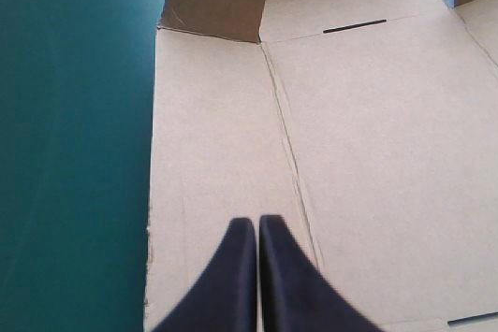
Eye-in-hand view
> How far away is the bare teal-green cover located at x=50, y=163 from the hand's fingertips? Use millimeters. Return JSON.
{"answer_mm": 295}
